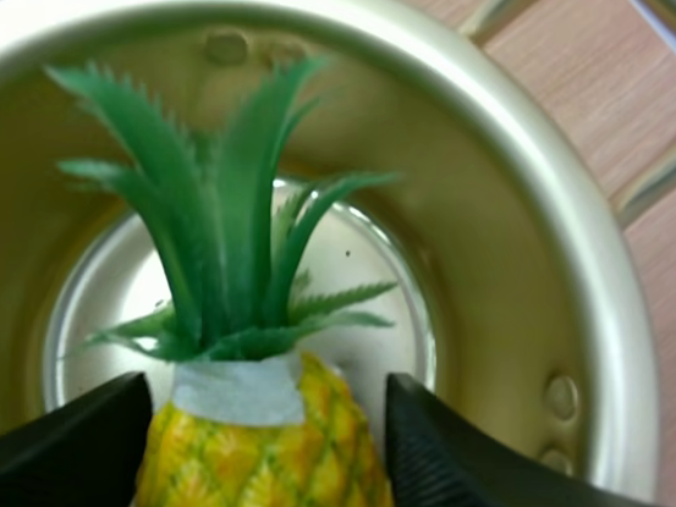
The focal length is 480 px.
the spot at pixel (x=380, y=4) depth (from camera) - 96 millimetres.
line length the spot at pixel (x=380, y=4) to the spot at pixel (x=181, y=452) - 96 millimetres.
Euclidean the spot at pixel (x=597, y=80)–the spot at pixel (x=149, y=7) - 164 millimetres.
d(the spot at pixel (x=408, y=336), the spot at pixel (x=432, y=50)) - 92 millimetres.
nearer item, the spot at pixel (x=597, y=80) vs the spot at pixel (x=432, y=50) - The spot at pixel (x=432, y=50).
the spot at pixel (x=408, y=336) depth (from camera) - 157 millimetres.
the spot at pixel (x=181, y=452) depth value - 88 millimetres.
